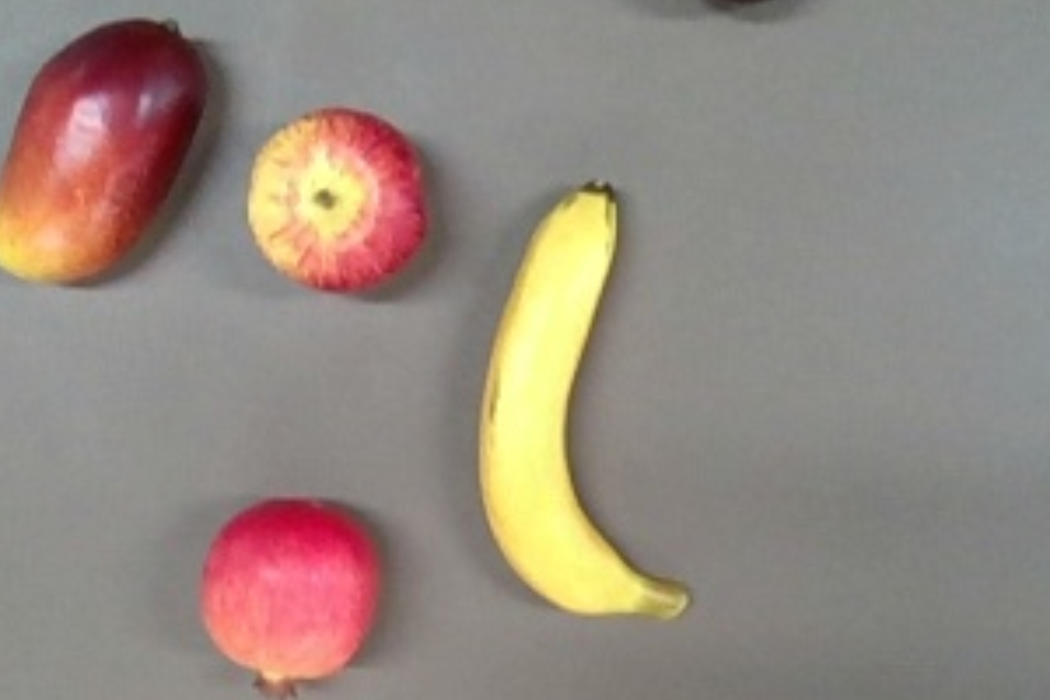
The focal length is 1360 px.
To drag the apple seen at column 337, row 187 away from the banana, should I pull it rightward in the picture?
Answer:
No
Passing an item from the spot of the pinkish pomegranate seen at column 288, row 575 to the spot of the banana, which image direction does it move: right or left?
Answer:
Right
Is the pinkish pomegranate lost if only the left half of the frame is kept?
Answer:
No
